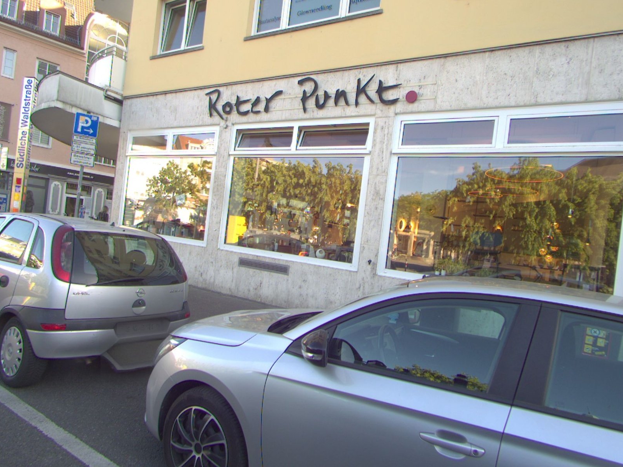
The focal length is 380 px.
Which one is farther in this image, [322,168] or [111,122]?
[322,168]

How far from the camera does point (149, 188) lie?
35.5ft

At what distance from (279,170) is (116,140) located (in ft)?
20.8

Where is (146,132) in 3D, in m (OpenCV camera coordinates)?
(-4.17, -2.45, 9.75)

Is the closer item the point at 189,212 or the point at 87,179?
the point at 189,212

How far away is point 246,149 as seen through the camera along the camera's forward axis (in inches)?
337

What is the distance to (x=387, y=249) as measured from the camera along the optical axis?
640 cm

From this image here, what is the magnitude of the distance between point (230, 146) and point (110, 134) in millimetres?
5120

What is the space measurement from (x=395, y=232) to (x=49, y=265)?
16.6ft

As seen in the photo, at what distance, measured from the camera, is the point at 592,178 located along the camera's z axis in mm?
9902

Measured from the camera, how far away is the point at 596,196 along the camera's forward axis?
9359mm

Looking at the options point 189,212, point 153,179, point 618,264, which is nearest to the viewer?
point 618,264

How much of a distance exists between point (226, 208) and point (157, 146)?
4.13 meters

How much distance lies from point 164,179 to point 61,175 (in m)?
17.4

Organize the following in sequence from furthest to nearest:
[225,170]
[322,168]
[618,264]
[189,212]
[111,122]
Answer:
[322,168]
[111,122]
[189,212]
[225,170]
[618,264]

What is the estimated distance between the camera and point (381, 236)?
253 inches

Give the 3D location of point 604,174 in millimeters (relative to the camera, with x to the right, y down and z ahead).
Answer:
(6344, -1234, 8381)

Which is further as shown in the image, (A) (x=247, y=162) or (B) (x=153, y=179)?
(B) (x=153, y=179)

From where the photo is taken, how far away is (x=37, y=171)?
919 inches

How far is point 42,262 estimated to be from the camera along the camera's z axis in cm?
313

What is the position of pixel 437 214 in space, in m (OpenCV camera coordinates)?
(3.68, -0.53, 11.27)

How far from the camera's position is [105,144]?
12890 mm

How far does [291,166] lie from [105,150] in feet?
22.8
